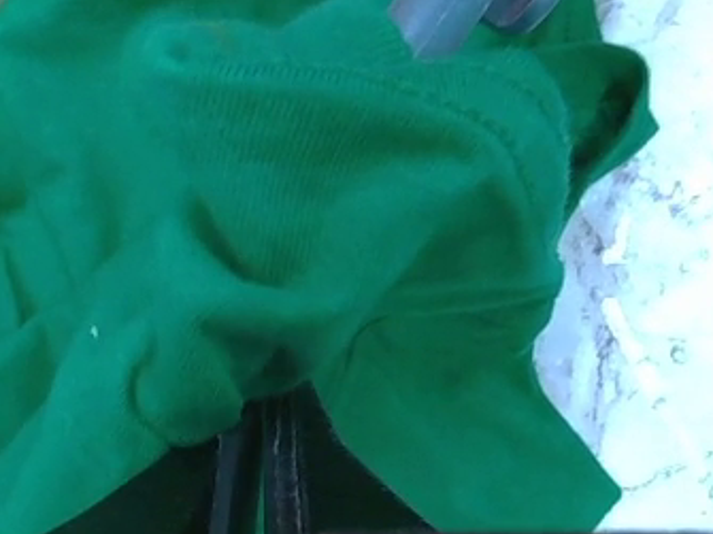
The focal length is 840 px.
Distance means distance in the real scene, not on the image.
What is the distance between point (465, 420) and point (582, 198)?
0.311 feet

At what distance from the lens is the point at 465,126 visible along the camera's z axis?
112mm

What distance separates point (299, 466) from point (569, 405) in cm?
19.2

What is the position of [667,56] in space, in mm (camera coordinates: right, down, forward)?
(106, -72, 293)

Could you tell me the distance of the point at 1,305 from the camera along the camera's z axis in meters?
0.259

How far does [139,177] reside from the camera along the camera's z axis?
263 mm

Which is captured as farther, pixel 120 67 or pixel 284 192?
pixel 120 67

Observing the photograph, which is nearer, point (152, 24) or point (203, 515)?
point (203, 515)

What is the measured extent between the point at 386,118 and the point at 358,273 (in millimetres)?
21

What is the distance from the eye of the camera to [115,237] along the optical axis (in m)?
0.260

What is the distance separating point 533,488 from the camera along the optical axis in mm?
230

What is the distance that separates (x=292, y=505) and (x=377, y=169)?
0.045 m

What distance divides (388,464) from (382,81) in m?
0.140

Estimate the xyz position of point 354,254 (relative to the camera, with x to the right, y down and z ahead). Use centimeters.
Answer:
(0.0, -0.2, 11.1)

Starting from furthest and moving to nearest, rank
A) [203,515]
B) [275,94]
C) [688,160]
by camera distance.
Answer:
[688,160] > [275,94] > [203,515]

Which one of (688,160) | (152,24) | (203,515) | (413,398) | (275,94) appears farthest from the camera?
(688,160)

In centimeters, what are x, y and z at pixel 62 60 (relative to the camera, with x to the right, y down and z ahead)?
(-9.3, -6.5, 26.0)

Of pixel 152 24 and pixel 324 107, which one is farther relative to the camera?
pixel 152 24

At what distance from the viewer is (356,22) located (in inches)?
4.50

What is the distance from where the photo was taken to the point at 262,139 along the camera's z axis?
0.106 m

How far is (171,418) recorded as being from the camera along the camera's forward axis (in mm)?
105

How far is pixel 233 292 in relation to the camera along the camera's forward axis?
10.5cm
